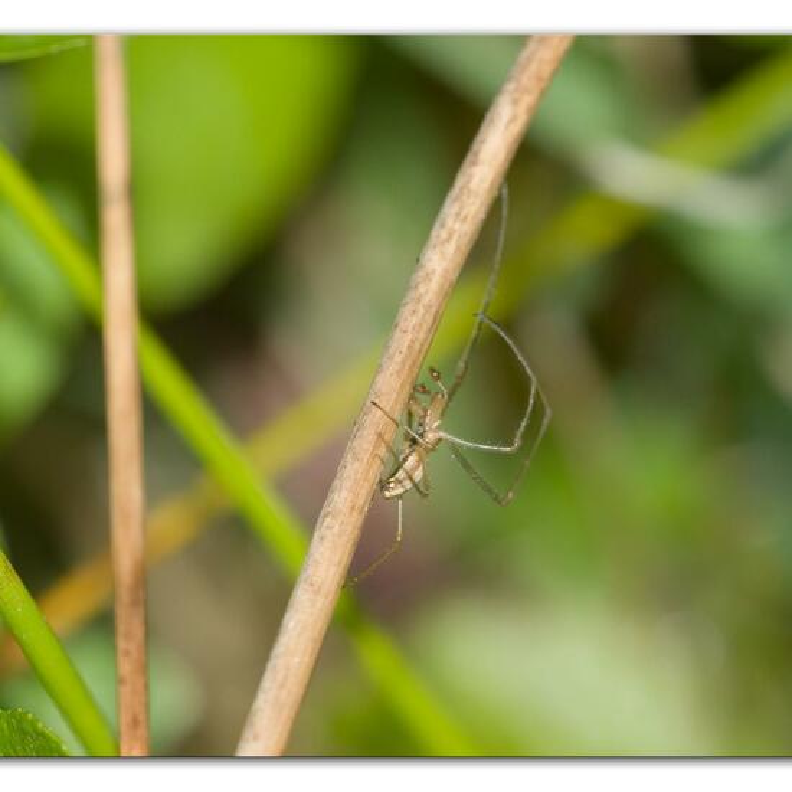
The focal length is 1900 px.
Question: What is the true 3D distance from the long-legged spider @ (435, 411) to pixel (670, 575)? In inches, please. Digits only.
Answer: 2.0

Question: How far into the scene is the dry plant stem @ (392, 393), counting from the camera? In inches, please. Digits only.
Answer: 4.1

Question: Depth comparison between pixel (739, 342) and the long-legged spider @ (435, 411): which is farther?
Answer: pixel (739, 342)

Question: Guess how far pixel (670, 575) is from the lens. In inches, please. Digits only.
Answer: 6.6

